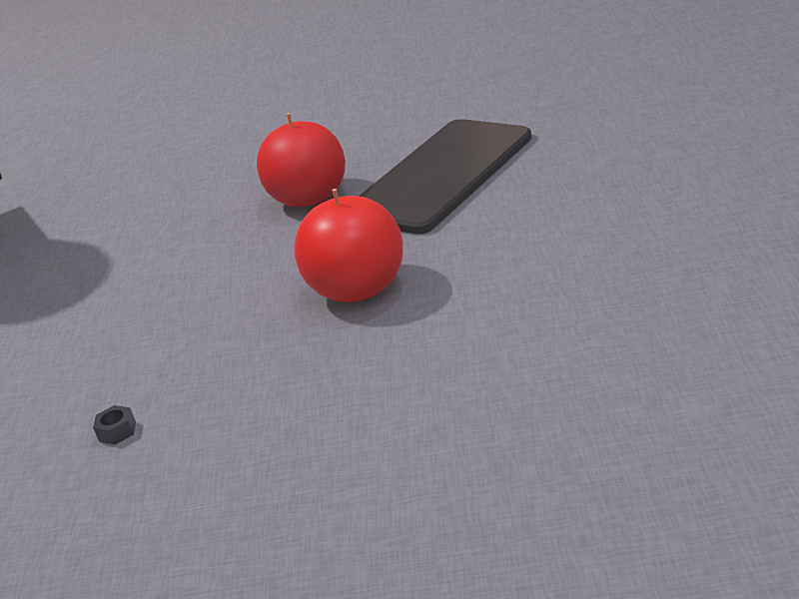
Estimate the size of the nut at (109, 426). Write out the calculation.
True size ≈ 2.1 cm
Edge pixels: (96, 433), (133, 415)
Apparent size = √((133 - 96)² + (433 - 415)²) = 41 px
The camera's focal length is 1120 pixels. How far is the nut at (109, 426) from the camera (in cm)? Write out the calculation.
Distance = focal length × true size / apparent size = 1120 × 2.1 / 41 = 57.4 cm
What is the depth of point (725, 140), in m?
0.756
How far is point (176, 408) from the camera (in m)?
0.615
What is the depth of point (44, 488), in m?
0.578
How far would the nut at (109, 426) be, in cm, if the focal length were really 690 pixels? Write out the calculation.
Distance = focal length × true size / apparent size = 690 × 2.1 / 41 = 35.3 cm
